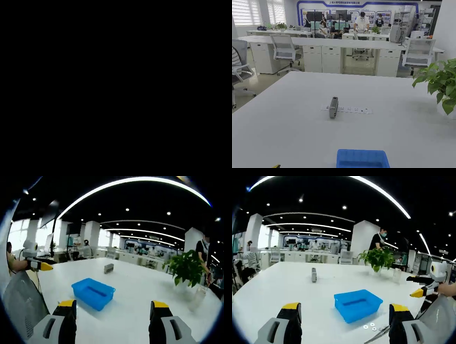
> Guess how far the spot at (300, 234) is from the lens.
Options: 1.34 m | 5.06 m | 0.69 m | 2.60 m
5.06 m
> Camera-to-white table at (297, 288) range?
Options: 0.36 m | 0.56 m | 0.23 m
0.36 m
> Determine whether the spot at (356, 271) is positioned farther from the camera than the blue container at (357, 305).
Options: No | Yes
Yes
> What is the distance between the camera and the spot at (320, 238)?
Options: 5.24 m | 7.81 m
5.24 m
> Find the depth of the spot at (371, 232).
Options: 0.84 m | 3.13 m | 0.44 m | 1.63 m
3.13 m
> Depth of the spot at (359, 221) from the viewer?
Options: 31.09 m | 15.29 m | 7.52 m | 3.70 m
3.70 m
> Estimate depth: the spot at (361, 298).
Options: 0.34 m | 0.72 m
0.34 m
